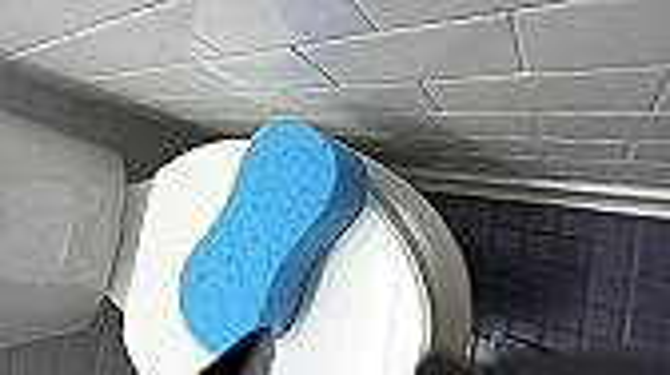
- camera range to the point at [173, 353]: 0.446 meters
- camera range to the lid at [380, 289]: 0.307 meters
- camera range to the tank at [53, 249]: 0.559 meters
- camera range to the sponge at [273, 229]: 0.306 meters
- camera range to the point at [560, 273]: 0.600 meters
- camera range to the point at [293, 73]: 0.335 meters
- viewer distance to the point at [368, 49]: 0.259 meters
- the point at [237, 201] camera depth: 0.338 meters
